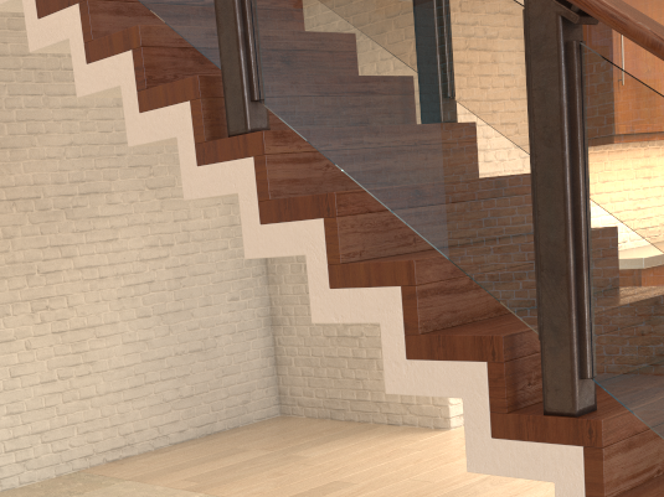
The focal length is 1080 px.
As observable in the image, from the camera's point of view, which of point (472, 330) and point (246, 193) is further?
point (246, 193)

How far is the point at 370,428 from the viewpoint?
718 centimetres

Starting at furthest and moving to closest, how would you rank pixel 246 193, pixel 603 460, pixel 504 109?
pixel 246 193, pixel 504 109, pixel 603 460

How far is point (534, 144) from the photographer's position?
2.55 metres

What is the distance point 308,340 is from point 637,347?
531 centimetres

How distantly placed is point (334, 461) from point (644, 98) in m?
4.21

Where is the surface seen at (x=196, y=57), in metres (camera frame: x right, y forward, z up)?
(-0.44, 3.62, 0.60)

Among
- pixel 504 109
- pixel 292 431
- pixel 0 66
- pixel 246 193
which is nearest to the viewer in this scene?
pixel 504 109

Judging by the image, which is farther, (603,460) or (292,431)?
(292,431)

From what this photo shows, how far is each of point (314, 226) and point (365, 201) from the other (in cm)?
15

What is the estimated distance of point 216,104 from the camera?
333cm

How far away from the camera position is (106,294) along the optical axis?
6.88 m

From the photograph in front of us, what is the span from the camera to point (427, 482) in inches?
221

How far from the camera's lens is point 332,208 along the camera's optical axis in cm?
297

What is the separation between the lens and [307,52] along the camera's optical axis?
10.0 ft

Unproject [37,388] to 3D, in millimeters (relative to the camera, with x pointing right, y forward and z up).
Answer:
(-1793, 6458, -838)

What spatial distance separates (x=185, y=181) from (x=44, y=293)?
11.3ft

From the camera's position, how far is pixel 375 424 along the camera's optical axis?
7289mm

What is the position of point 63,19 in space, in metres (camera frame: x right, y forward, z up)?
(-0.89, 3.72, 0.75)

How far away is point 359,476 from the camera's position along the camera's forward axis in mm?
5868

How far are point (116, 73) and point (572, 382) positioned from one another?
1.83 m

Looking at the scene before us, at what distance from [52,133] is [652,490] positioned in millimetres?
4963

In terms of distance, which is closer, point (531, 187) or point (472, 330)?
point (531, 187)
